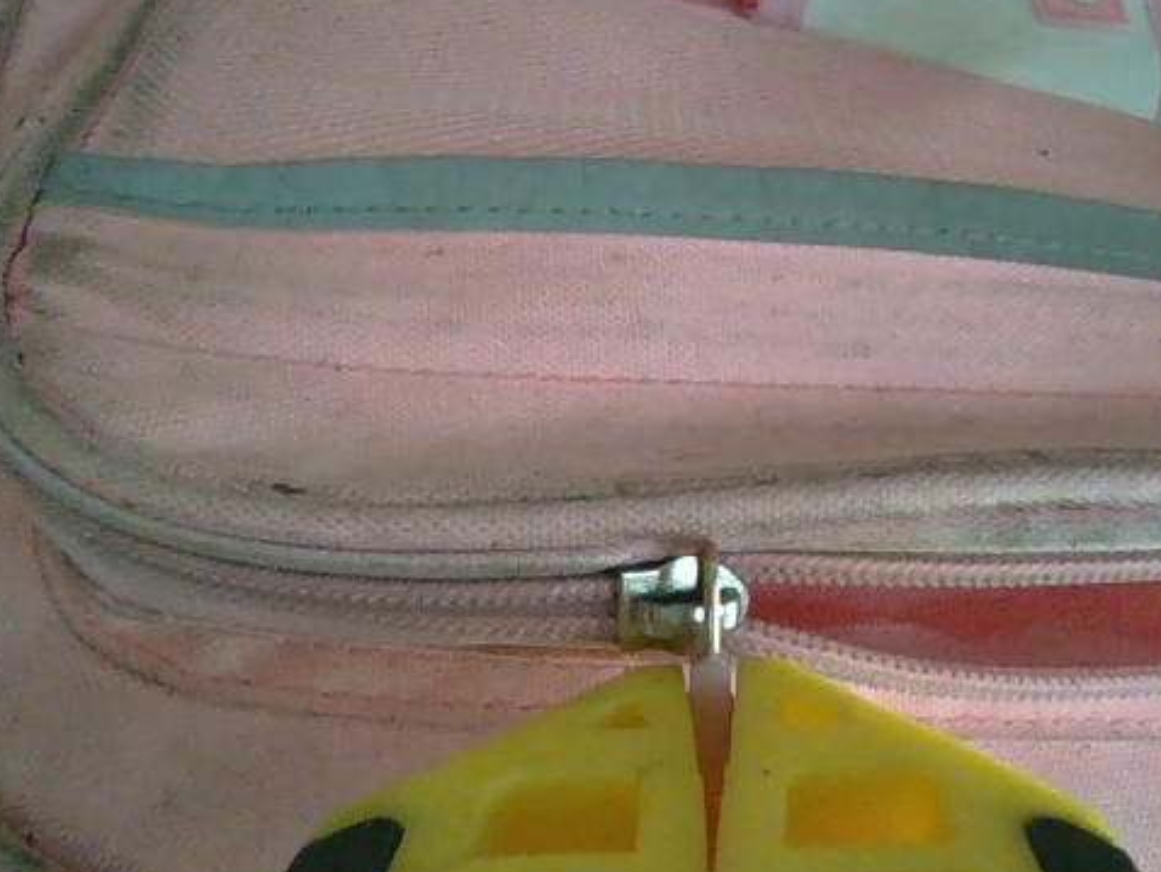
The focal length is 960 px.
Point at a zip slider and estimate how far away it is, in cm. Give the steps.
Position in the image: (678, 606)
Edge pixels: (618, 602), (746, 602)
Span in the image = 746 − 618 = 128 px
Real span ≈ 1.3 cm
Distance = focal length × real span / span in the image = 960 × 1.3 / 128 = 9.8 cm
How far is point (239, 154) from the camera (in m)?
0.132
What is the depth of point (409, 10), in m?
0.161
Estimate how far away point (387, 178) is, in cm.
12.8
